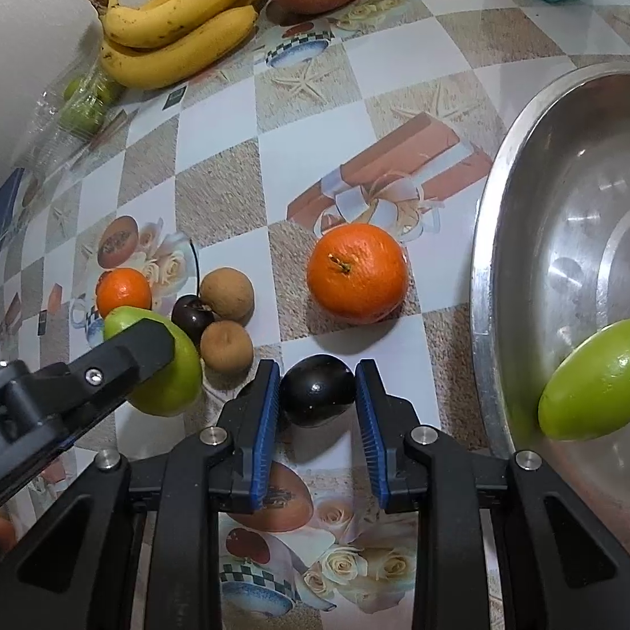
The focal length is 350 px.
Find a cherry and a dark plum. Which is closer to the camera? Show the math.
Cherry: at (191, 317), depth ≈ 16.4 cm
Dark plum: at (316, 390), depth ≈ 11.5 cm
Depths: 11.5 < 16.4
Closer: dark plum
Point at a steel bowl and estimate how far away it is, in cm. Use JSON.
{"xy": [487, 253], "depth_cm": 10.7}
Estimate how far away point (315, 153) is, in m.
0.180
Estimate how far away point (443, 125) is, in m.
0.156
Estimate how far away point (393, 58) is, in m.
0.178
